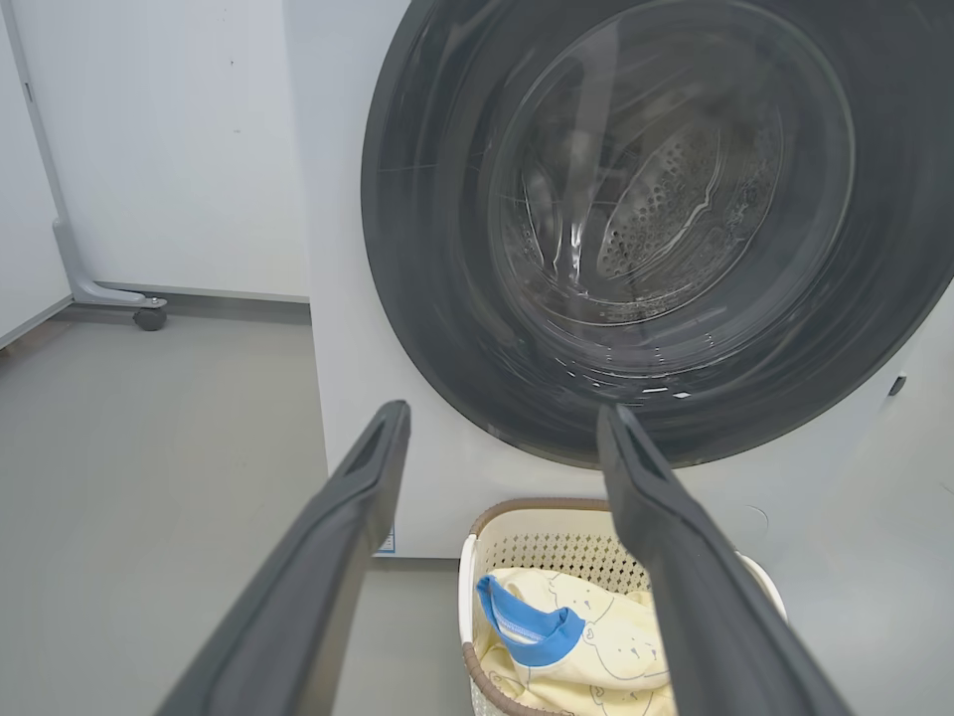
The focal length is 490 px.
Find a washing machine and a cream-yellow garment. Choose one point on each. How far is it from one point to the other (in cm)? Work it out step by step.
Washing machine: pixel (646, 195), depth ≈ 43.3 cm
Cream-yellow garment: pixel (606, 679), depth ≈ 42.7 cm
Difference across the image ≈ 43.0 cm
Depth difference = 43.3 - 42.7 = 0.6 cm
Total distance = sqrt(difference across the image^2 + depth difference^2) = sqrt(43.0^2 + 0.6^2) = 43.0 cm
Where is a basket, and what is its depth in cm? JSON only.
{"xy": [554, 535], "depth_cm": 54.7}
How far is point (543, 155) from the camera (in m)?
0.40
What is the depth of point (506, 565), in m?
0.55
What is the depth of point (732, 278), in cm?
45.9
